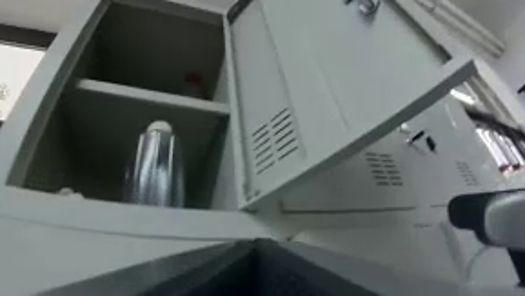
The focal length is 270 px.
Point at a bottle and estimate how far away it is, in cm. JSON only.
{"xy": [155, 164], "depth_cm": 35.6}
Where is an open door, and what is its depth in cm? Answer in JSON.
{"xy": [331, 73], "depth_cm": 27.7}
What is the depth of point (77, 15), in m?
0.395
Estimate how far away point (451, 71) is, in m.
0.167
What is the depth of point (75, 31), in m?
0.370
